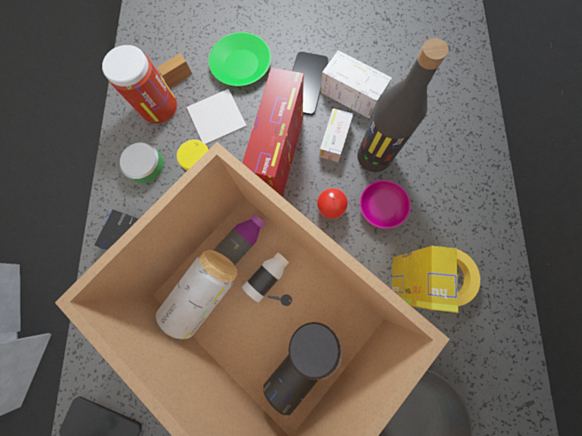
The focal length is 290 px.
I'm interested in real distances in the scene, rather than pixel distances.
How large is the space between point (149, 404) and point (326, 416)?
26.5 centimetres

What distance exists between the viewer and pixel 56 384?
1145 mm

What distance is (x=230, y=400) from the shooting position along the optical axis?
477 millimetres

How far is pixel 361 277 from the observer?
372 mm

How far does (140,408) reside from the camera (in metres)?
0.55

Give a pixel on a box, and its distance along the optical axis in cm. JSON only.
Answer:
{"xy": [276, 128], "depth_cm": 49.7}

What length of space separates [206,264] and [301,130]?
371mm

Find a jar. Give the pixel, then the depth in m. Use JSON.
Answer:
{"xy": [196, 295], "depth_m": 0.475}

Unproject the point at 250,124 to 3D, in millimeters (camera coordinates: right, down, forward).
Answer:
(-93, -215, 671)

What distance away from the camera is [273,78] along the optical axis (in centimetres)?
51.9

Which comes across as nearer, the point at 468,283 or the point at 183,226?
the point at 183,226

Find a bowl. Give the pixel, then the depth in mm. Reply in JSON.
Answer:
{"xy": [385, 204], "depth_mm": 614}

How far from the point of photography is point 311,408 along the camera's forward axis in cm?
53.5

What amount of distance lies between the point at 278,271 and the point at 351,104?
40.3 cm

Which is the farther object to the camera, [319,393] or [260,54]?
[260,54]

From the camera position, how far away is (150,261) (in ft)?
1.59

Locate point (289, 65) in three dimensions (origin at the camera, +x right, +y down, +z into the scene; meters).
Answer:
(-0.003, -0.366, 0.702)

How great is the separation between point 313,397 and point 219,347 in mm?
198

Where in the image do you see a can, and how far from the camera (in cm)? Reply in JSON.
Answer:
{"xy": [141, 162], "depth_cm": 62.1}

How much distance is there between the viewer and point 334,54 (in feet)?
2.31

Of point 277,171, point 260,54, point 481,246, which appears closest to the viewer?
point 277,171
